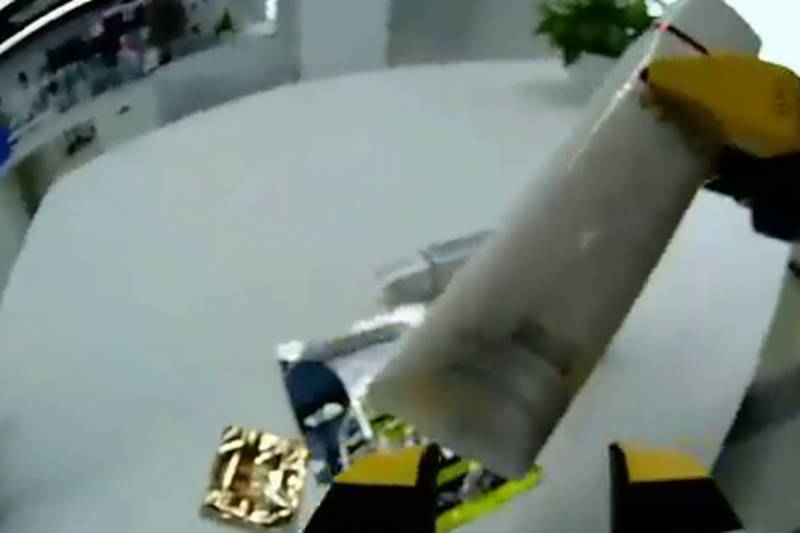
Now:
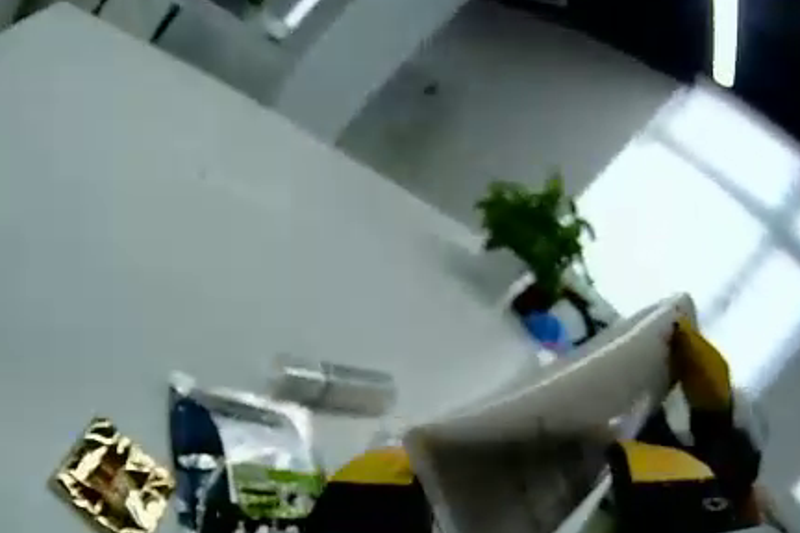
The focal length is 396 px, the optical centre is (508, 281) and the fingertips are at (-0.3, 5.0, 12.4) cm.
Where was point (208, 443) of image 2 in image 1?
[329, 391]
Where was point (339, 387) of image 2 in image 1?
[445, 266]
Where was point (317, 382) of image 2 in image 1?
[419, 273]
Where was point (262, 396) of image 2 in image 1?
[373, 317]
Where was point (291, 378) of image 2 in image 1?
[393, 285]
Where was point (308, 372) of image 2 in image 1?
[407, 270]
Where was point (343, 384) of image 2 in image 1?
[448, 261]
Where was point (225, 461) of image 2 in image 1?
[349, 401]
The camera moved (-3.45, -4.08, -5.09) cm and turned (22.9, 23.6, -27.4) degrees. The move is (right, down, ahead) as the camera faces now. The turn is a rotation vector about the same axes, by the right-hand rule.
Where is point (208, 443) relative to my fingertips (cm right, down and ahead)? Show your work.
Same point in image 1: (329, 391)
Lens distortion: too large to triangulate
Depth ~ 17.4 cm
Right of the camera ~ -18.4 cm
Down from the camera ~ 9.9 cm
Offset = (right, down, depth) - fingertips = (-18.4, 9.9, 17.4) - (-0.3, 5.0, 12.4) = (-18.1, 4.9, 5.0) cm
Would closing now pinch that exact spot? no
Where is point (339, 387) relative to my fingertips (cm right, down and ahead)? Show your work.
Same point in image 1: (445, 266)
Lens distortion: too large to triangulate
Depth ~ 29.6 cm
Right of the camera ~ -13.9 cm
Down from the camera ~ 8.8 cm
Offset = (right, down, depth) - fingertips = (-13.9, 8.8, 29.6) - (-0.3, 5.0, 12.4) = (-13.6, 3.8, 17.2) cm
Would closing now pinch that exact spot? no
